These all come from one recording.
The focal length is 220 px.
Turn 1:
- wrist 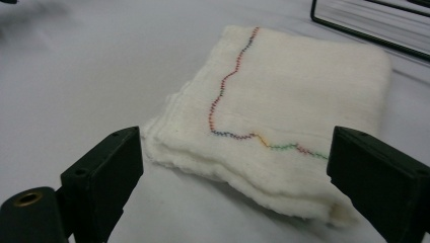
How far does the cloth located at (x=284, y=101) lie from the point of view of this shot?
15.2 cm

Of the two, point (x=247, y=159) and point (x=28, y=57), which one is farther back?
point (x=28, y=57)

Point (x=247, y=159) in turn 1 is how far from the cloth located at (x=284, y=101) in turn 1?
5.0 cm

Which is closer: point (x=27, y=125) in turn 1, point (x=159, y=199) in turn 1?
point (x=159, y=199) in turn 1

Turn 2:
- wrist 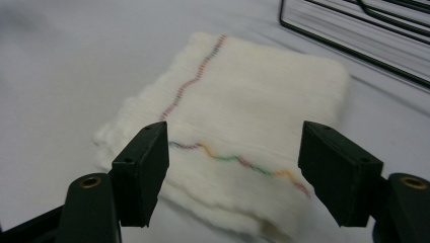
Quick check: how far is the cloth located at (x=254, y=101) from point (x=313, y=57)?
6.4 cm

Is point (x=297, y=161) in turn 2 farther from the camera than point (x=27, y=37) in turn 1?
no

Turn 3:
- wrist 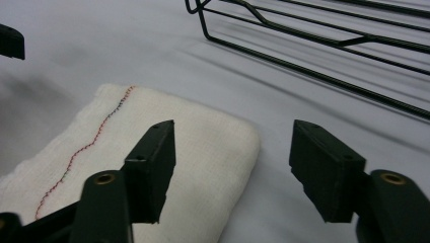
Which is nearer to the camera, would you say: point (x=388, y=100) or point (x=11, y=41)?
point (x=388, y=100)

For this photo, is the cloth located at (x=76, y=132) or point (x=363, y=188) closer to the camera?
point (x=363, y=188)

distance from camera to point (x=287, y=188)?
13.0 cm

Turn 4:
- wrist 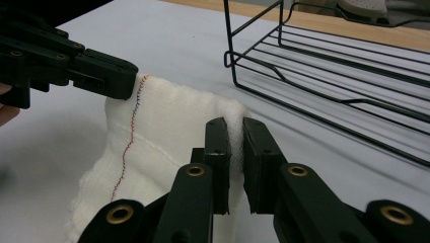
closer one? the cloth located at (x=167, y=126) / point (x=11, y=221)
the cloth located at (x=167, y=126)

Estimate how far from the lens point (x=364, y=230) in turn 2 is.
12.2 cm

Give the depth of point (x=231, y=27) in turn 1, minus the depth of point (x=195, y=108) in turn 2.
5.0 cm

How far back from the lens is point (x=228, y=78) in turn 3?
18.6 cm

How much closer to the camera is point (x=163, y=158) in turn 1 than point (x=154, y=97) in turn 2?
2.3 cm

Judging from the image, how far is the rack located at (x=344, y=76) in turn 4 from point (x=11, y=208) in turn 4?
36.7 cm

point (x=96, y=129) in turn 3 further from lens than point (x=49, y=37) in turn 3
no

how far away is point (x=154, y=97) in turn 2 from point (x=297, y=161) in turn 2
11.6 cm

